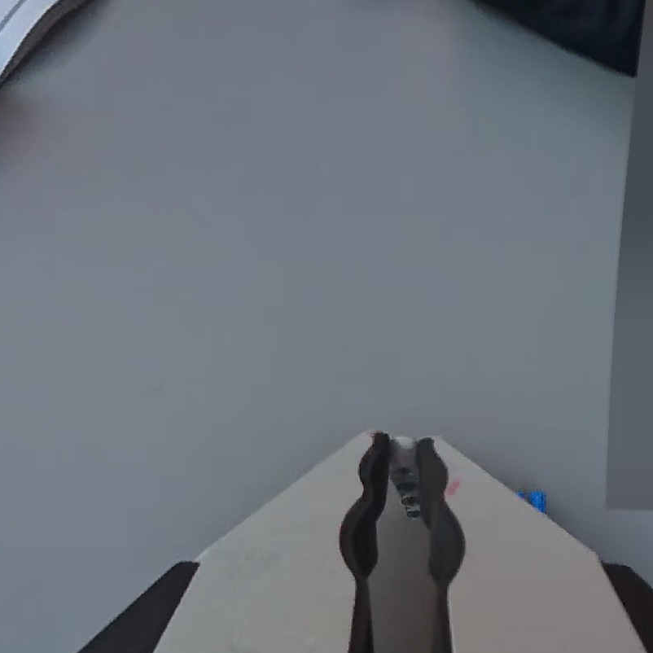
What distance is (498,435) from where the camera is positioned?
201mm

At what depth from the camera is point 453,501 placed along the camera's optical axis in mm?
102

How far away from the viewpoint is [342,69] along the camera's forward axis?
0.940 feet

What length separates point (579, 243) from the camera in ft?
0.907

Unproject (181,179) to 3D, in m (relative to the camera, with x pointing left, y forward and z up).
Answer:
(0.040, 0.223, 0.039)

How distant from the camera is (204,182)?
0.741 ft

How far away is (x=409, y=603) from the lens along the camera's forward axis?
15.7 cm

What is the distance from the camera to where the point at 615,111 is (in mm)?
351

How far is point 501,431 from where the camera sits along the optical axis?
202mm

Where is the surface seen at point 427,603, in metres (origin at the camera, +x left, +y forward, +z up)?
(-0.027, 0.158, -0.073)

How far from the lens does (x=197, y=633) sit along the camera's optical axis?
0.078 meters
